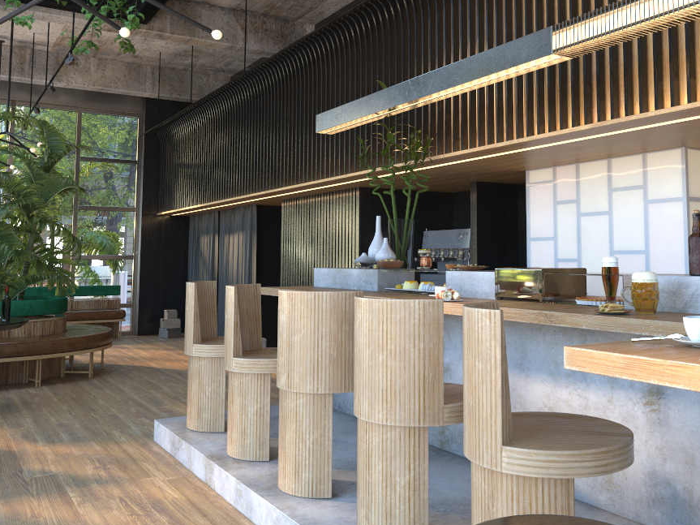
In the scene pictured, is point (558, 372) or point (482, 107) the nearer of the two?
point (558, 372)

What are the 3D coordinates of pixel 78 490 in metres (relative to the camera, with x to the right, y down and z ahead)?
(-1.48, 1.24, 4.28)

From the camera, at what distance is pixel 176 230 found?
42.1ft

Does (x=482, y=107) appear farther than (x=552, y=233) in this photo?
No

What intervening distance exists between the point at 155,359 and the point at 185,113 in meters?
3.74

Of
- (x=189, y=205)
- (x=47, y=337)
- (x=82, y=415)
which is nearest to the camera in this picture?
(x=82, y=415)

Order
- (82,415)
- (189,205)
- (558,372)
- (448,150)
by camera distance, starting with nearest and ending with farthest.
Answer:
1. (558,372)
2. (448,150)
3. (82,415)
4. (189,205)

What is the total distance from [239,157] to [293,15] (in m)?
1.98

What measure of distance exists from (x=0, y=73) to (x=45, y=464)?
25.7ft

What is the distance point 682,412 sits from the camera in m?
2.90

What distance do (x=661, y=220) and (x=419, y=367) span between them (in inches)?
113

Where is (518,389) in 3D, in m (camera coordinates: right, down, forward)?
(0.88, 0.66, 3.77)

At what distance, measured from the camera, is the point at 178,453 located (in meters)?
4.81

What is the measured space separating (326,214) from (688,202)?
4384 millimetres

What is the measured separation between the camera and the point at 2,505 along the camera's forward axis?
4055 millimetres

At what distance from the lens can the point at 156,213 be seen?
499 inches

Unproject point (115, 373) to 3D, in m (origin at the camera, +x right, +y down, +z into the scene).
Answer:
(-2.59, 1.22, 8.48)

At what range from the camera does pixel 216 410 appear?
16.1 ft

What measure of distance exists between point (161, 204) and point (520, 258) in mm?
7401

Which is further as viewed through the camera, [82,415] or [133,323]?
[133,323]

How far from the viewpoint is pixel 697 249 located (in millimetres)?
2878

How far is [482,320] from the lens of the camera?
2244 mm

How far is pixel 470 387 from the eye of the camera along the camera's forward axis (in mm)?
2314
